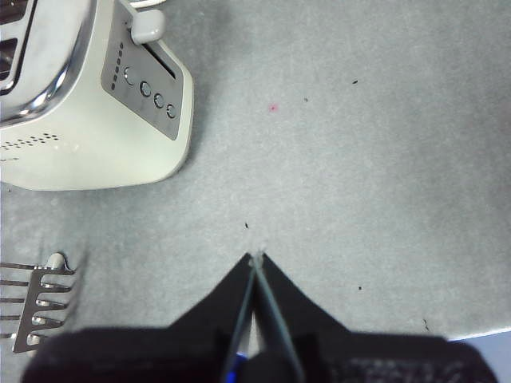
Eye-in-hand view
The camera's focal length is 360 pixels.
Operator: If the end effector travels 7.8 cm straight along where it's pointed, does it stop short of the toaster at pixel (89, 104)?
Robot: Yes
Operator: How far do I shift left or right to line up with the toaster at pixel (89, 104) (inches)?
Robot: left by 5.0
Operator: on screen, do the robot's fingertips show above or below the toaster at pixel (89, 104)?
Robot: Below
